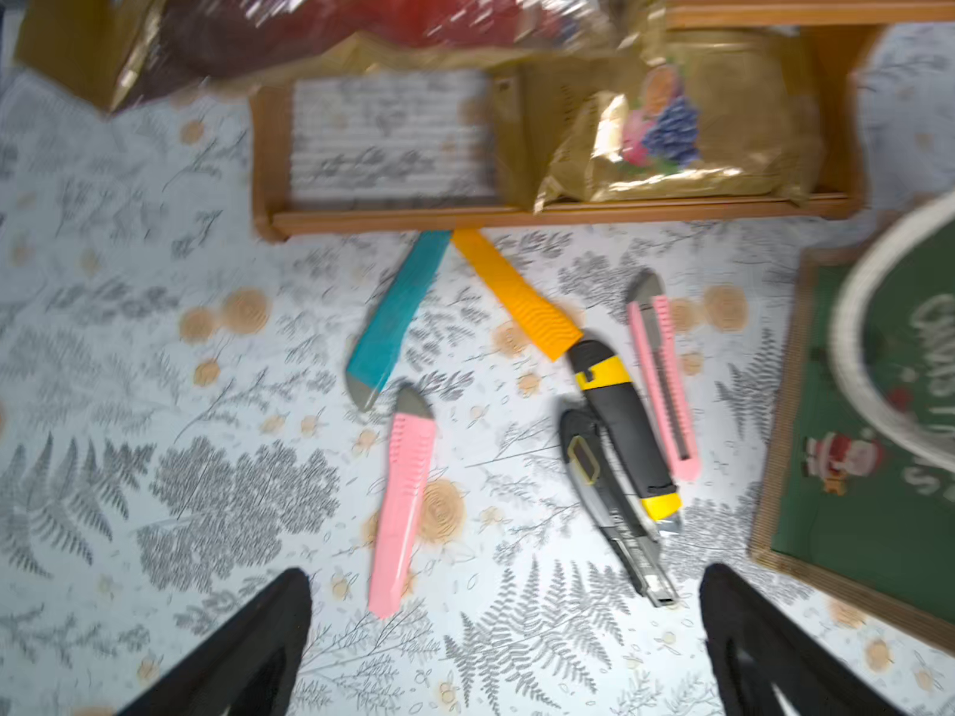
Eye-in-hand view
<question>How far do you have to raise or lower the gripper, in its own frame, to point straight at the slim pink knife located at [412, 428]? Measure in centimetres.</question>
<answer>down 10.1 cm</answer>
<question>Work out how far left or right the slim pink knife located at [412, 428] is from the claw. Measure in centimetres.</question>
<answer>left 6.8 cm</answer>
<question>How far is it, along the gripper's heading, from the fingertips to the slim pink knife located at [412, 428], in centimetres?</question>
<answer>around 19.3 cm</answer>
